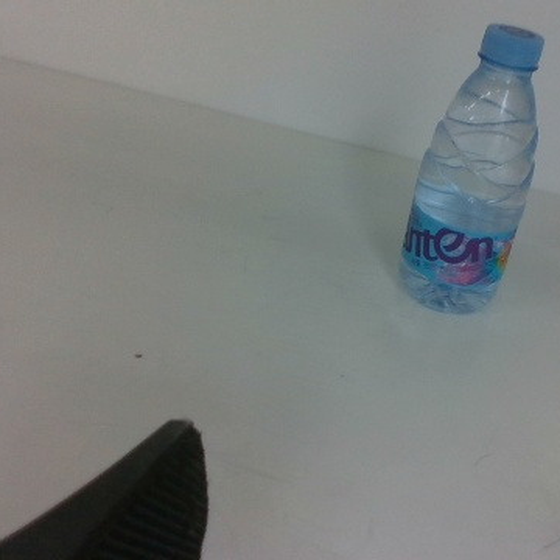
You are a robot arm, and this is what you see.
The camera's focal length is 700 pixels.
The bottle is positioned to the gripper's right.
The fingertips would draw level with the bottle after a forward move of 27.7 cm.
